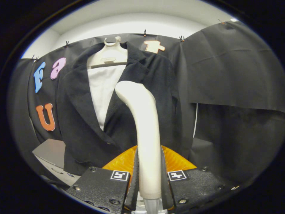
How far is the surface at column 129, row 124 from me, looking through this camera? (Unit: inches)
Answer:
8.9 in
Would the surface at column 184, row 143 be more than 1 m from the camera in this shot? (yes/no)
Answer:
no
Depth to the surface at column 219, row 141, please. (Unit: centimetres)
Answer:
51.9 cm
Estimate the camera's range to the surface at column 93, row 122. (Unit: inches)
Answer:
7.5 in
